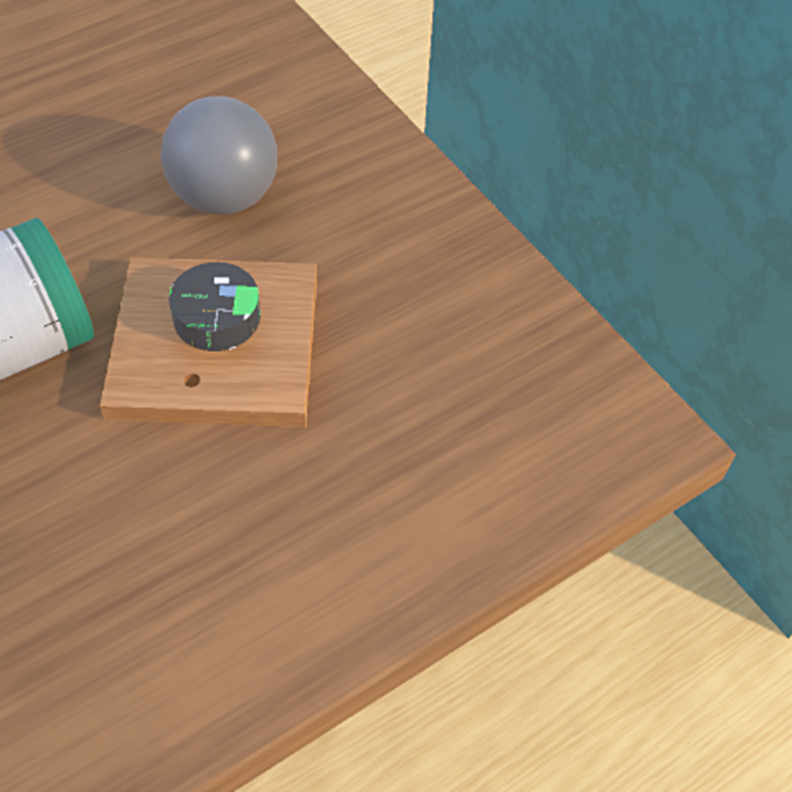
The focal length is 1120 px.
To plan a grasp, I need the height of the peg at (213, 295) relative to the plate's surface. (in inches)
0.7 inches

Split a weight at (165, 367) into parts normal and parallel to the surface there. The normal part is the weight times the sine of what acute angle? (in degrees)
90°

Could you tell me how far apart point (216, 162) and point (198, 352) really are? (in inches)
4.2 inches

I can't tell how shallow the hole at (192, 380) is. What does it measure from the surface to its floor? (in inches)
0.3 inches

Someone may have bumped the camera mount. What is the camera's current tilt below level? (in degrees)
55°

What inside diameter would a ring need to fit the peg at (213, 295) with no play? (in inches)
1.9 inches

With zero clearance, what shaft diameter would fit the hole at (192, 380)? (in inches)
0.3 inches

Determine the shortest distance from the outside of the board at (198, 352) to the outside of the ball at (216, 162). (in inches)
1.2 inches

